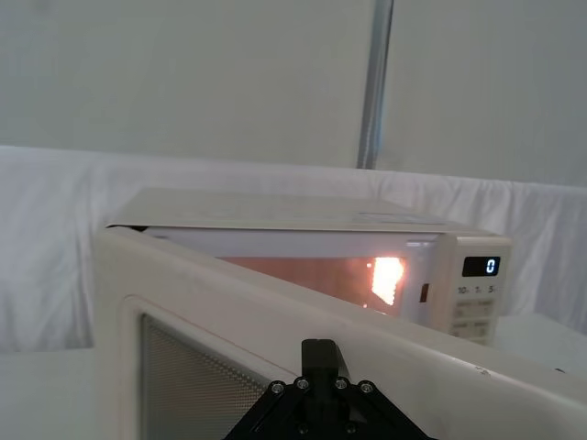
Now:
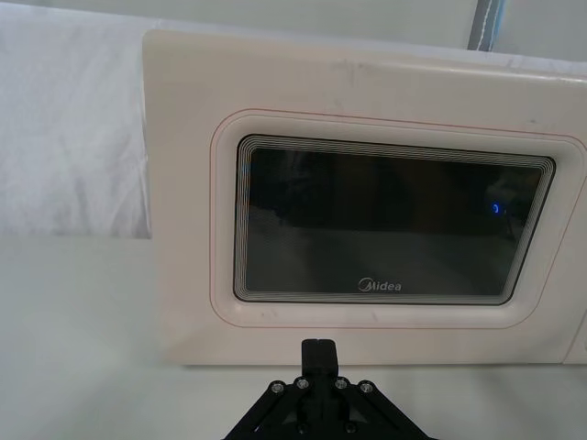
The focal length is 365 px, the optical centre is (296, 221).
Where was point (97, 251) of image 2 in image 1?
[28, 370]
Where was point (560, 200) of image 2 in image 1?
[402, 311]
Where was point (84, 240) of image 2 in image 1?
[12, 359]
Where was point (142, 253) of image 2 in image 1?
[75, 366]
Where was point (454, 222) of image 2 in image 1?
hidden
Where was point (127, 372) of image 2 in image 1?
out of view
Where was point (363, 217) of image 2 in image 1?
hidden
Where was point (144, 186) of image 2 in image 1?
[76, 296]
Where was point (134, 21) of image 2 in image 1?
[70, 156]
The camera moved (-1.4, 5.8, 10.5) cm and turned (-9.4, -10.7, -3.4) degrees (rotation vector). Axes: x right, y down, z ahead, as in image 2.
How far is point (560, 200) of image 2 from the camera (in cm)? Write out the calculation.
Match in image 1: (402, 311)
Lens distortion: small
With the camera's turn undone = (402, 311) rotated by (9.4, 10.7, 3.4) degrees = (473, 262)
Shift in x = 473 - 560 = -87 px
Pixels from centre = 473 - 296 = 177 px
Depth = (focal length * move right - pixels from centre * move ahead) / shift = (365 * (-1.4) - 177 * 10.5) / (-87) = (-511 - 1858.5) / (-87) = -2369.5 / (-87) = 27.2 cm
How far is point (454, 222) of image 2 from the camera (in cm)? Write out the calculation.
Match in image 1: hidden, so can't triangulate
Depth by eye ≈ 26.8 cm
